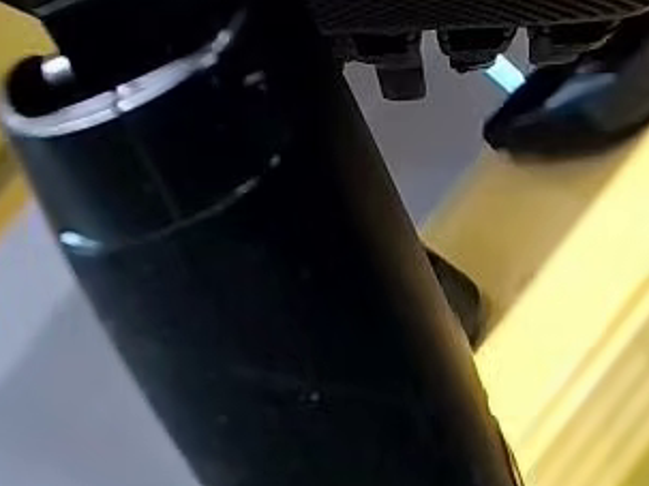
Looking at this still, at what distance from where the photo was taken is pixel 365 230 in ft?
0.21

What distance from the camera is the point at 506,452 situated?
0.09 metres

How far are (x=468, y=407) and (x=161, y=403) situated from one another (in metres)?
0.03

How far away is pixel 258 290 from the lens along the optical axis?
62 millimetres

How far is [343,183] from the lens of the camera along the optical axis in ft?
0.20

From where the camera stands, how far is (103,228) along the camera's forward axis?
61mm

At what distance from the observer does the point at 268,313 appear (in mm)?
63

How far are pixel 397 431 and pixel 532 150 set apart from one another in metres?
0.50

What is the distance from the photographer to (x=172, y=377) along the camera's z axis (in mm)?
68

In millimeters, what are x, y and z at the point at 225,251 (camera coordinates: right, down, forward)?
(-9, 1, 61)

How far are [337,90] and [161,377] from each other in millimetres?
33

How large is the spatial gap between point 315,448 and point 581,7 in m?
0.06

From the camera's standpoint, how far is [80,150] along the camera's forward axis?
0.06 meters

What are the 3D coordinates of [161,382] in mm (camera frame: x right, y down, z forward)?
(-16, 14, 68)

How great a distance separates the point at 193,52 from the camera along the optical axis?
5.6 cm

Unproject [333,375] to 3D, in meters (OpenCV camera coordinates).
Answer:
(0.001, 0.013, 0.066)
